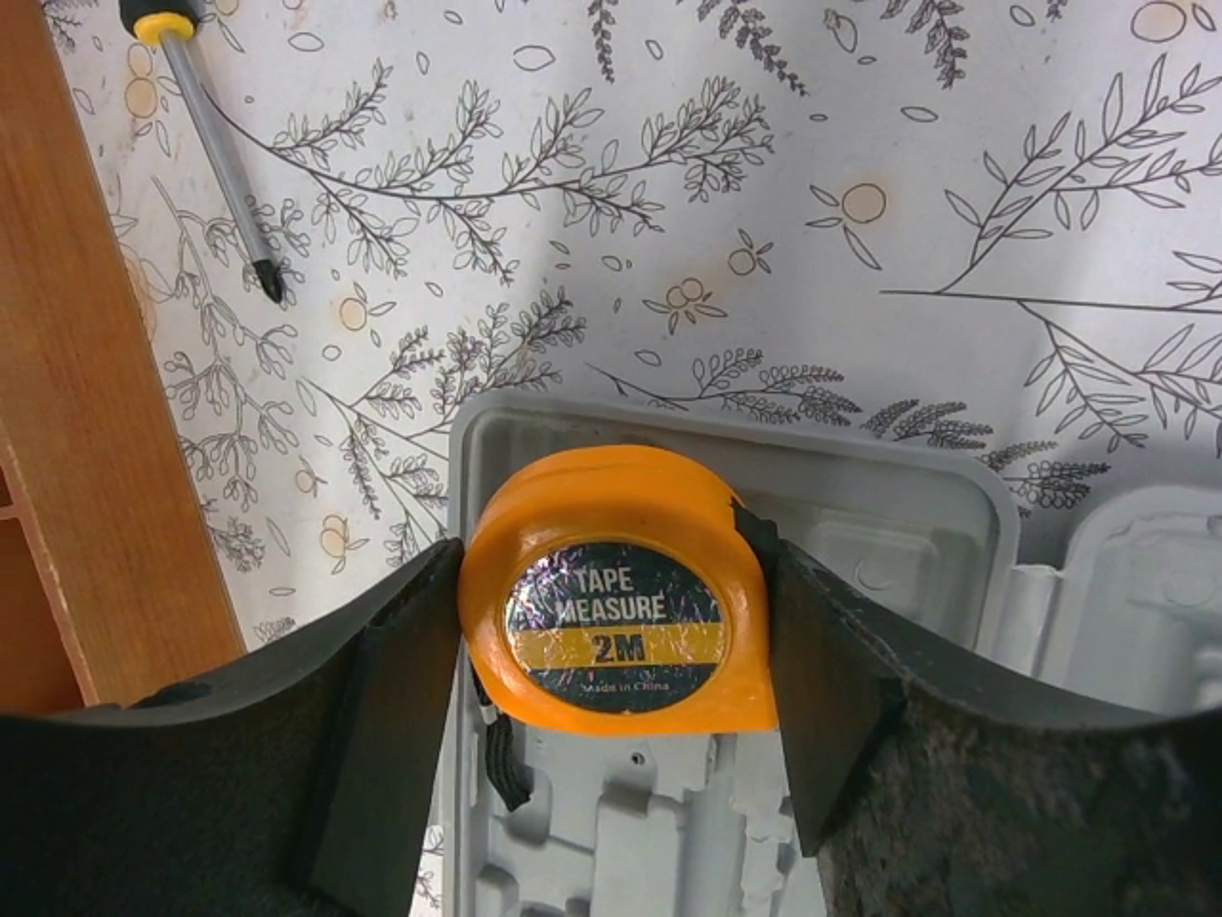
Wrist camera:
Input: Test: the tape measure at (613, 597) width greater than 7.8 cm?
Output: no
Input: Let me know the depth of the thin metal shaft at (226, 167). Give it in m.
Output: 0.207
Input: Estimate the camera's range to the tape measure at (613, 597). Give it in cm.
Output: 13.1
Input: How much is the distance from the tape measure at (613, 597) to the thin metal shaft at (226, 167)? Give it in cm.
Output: 17.0
